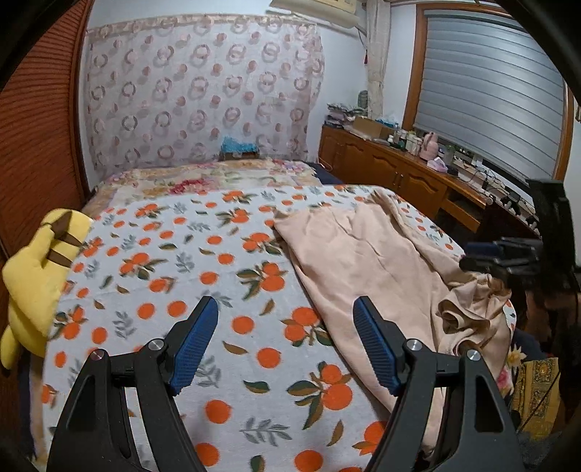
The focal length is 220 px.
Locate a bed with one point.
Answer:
(153, 254)

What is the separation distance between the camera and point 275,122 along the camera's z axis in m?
1.892

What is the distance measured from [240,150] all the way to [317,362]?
6.320 feet

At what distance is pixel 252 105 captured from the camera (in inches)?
68.41

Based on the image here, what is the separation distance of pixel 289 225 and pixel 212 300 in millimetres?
230

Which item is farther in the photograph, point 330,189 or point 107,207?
point 107,207

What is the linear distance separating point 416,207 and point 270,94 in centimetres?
155.4

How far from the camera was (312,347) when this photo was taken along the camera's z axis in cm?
18.2

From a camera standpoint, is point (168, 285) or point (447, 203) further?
point (447, 203)

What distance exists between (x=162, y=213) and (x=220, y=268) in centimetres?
16.7

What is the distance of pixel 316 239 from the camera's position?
1.027ft

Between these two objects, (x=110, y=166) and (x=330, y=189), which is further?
(x=110, y=166)

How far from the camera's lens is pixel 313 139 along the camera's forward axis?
2.136m

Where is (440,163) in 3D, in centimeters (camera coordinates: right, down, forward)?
(102.0, -52.5, 114.3)

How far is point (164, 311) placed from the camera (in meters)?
0.190

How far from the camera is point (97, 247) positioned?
9.36 inches

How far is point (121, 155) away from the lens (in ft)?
4.957

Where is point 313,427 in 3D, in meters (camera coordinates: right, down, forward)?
(0.021, 0.135, 0.123)

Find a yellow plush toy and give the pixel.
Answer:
(40, 276)
